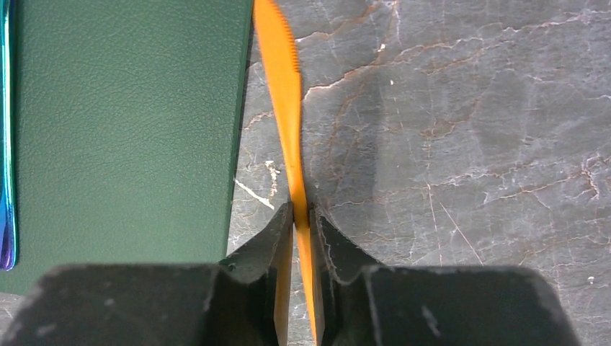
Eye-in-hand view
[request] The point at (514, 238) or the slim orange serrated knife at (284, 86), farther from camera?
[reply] point at (514, 238)
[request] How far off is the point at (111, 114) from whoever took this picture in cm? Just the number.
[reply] 14.0
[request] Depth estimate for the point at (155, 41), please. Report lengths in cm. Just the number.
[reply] 12.7
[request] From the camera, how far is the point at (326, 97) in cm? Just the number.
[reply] 13.3
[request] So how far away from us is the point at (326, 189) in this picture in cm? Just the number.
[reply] 14.9
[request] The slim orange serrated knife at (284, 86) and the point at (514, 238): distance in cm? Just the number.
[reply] 13.4
